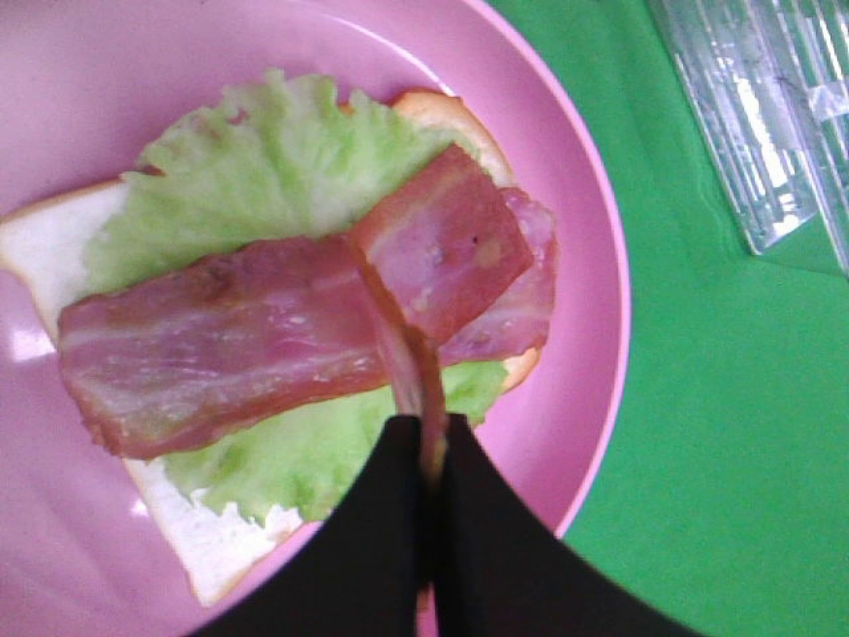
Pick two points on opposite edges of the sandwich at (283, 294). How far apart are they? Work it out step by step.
Actual size ≈ 12.9 cm
Opposite edges: (86, 425), (500, 151)
Size in pixels = √((500 − 86)² + (425 − 151)²) = 496 px
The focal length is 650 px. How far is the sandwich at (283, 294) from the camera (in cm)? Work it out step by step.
Distance from the camera = focal length × actual size ÷ size in pixels = 650 × 12.9 ÷ 496 = 16.9 cm
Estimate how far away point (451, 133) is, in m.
0.183
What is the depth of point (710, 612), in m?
0.274
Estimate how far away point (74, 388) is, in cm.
14.9
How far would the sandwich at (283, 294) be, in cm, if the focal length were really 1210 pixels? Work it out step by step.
Distance from the camera = focal length × actual size ÷ size in pixels = 1210 × 12.9 ÷ 496 = 31.5 cm
